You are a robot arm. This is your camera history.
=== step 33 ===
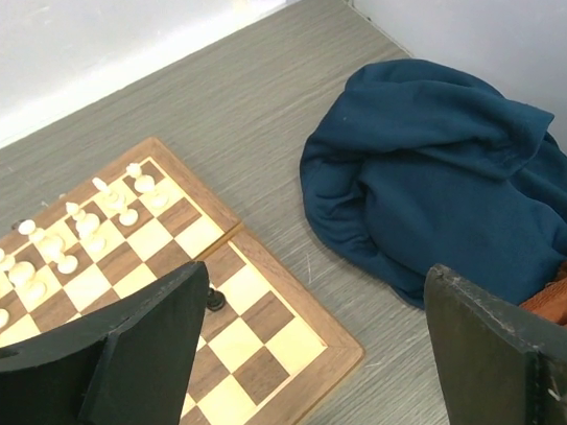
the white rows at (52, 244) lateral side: Left
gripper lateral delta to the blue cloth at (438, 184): Right by 87 mm
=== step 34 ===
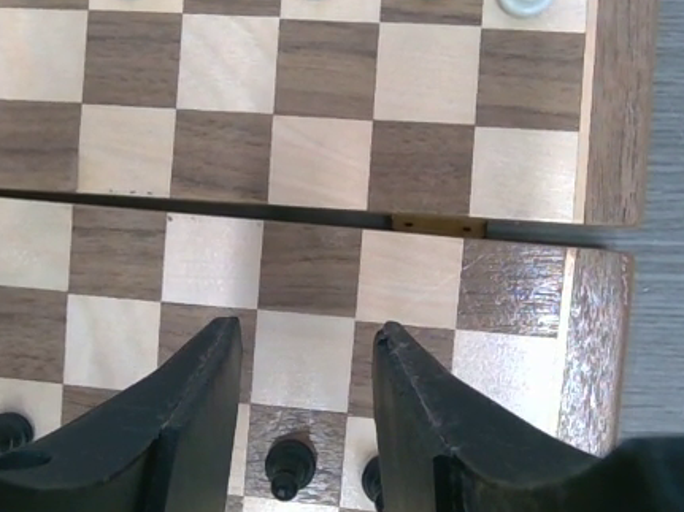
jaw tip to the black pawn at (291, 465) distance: 72 mm
